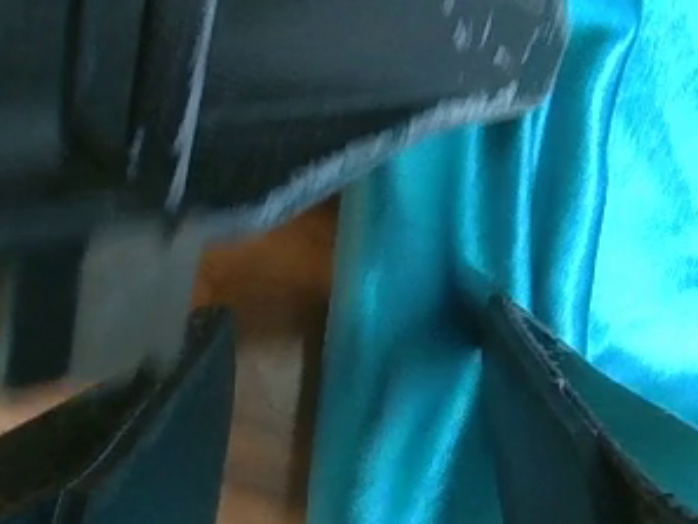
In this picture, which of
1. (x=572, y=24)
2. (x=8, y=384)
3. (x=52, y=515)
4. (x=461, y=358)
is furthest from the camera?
(x=461, y=358)

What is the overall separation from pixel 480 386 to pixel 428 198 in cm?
3.5

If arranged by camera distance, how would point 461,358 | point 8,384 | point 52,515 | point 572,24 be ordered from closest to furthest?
point 8,384 < point 52,515 < point 572,24 < point 461,358

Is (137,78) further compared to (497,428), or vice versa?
(497,428)

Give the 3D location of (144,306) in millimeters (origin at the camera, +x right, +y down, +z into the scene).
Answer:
(-10, 2, 47)

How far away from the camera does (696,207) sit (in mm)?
151

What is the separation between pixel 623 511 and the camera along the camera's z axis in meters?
0.074

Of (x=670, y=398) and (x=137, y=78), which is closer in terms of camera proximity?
(x=137, y=78)

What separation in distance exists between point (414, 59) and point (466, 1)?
1.0 centimetres

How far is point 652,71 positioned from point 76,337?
0.118 meters

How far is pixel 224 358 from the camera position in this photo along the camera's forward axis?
14.1 centimetres

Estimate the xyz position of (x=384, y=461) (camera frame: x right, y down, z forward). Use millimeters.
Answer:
(6, 33, 157)

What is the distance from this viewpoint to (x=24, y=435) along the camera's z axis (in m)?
0.092

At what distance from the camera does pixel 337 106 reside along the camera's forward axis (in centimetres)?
9.4

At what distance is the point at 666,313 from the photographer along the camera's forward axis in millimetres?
160

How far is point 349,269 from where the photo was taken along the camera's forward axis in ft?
0.477

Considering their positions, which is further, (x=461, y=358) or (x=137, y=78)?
(x=461, y=358)

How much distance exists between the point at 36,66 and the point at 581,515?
0.064 meters

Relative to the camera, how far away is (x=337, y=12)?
0.292 ft

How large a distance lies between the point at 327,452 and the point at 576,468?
7.7 centimetres

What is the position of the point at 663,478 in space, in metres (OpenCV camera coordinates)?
(0.027, 0.019, 0.081)

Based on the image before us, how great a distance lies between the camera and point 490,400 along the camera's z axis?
14.8 cm

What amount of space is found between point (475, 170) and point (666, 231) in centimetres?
3.5
